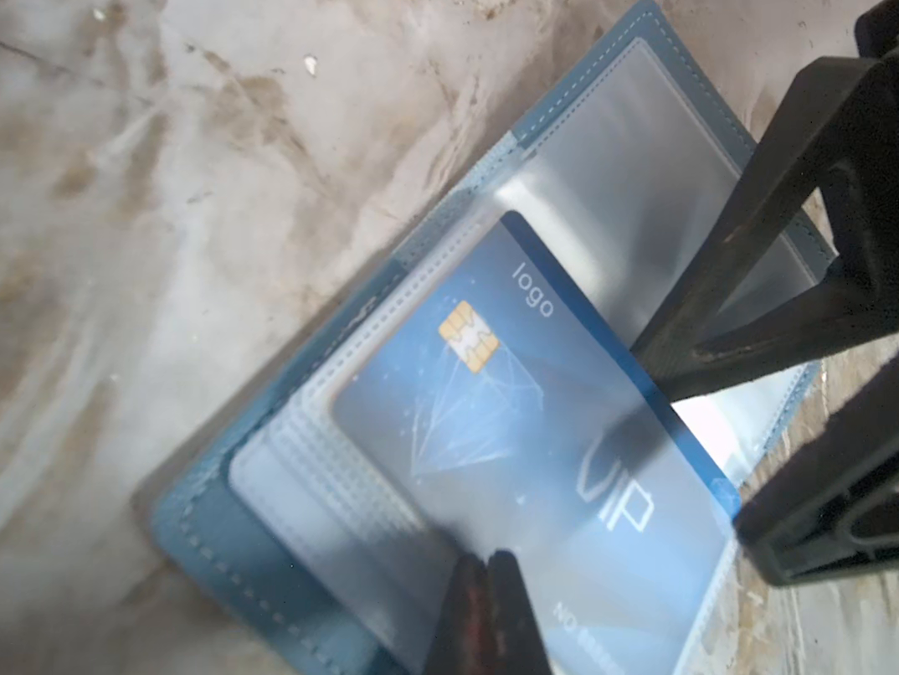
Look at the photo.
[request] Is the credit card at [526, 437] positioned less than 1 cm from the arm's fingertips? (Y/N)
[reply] N.
